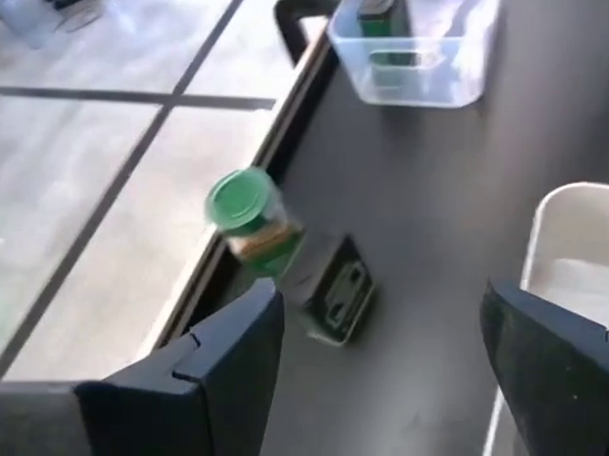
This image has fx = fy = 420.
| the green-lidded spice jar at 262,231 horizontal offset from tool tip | left by 6.1 centimetres |
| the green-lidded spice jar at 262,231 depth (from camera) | 26.4 centimetres |
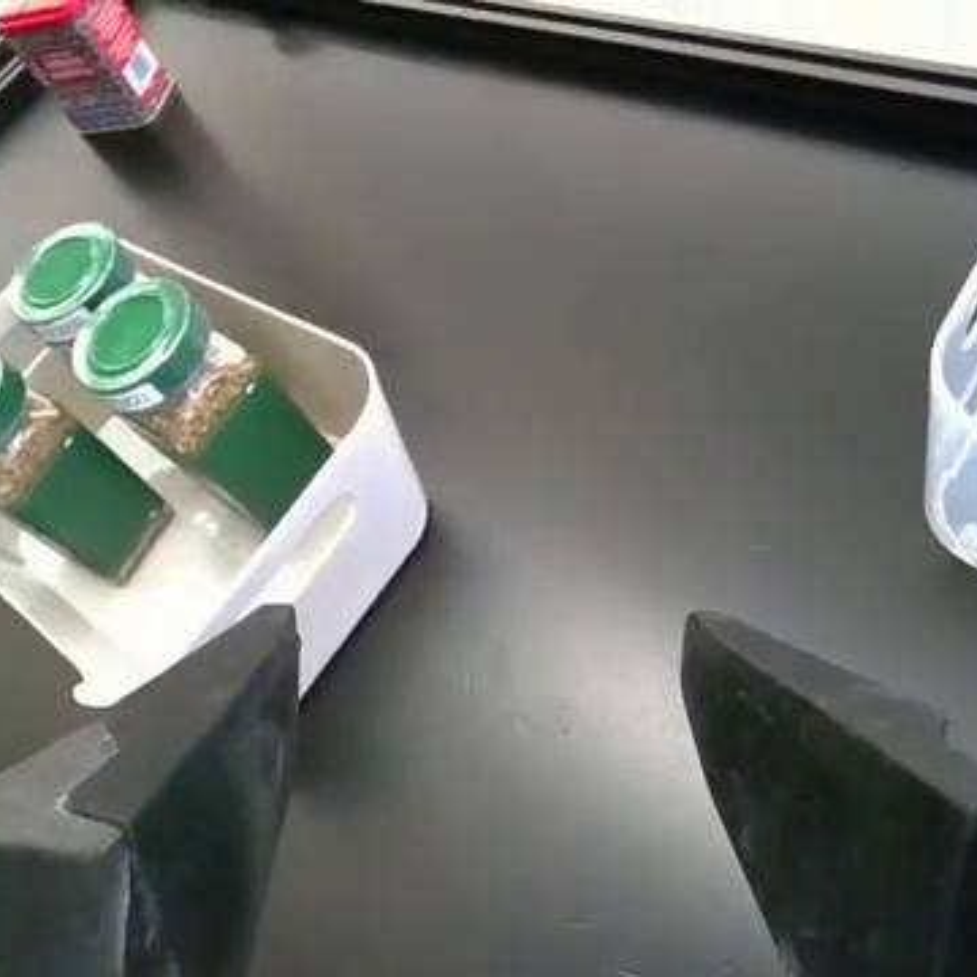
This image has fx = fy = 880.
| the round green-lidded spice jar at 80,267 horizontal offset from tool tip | left by 12.6 centimetres |
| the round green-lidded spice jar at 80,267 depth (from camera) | 30.2 centimetres |
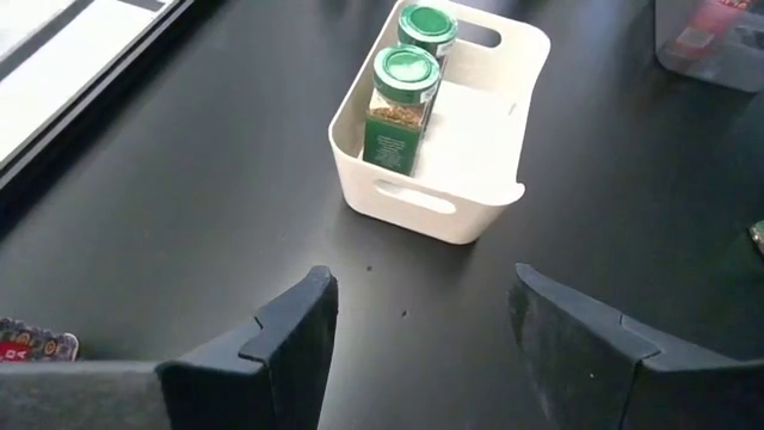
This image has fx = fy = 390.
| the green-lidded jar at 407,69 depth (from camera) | 25.4 centimetres |
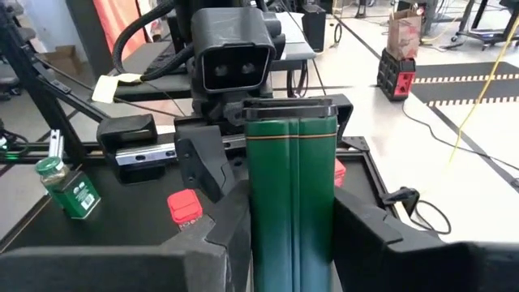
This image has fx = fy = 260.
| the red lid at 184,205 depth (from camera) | 44.5 centimetres |
